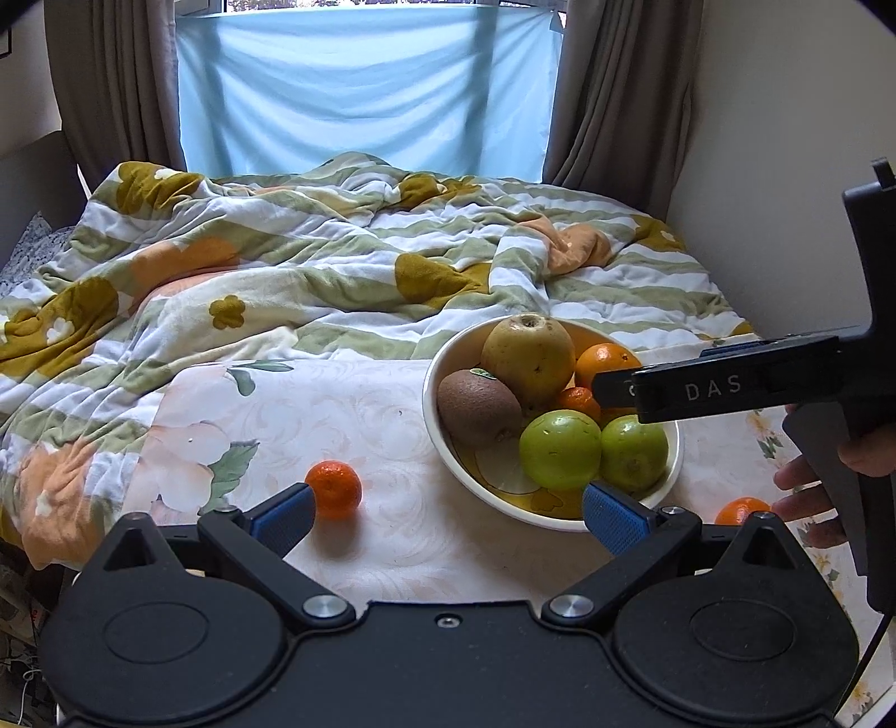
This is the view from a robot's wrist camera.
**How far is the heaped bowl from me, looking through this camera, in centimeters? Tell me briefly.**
Looks like 33 cm.

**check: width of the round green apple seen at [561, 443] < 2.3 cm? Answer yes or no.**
no

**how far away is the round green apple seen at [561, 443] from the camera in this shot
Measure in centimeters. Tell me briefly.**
Depth: 25 cm.

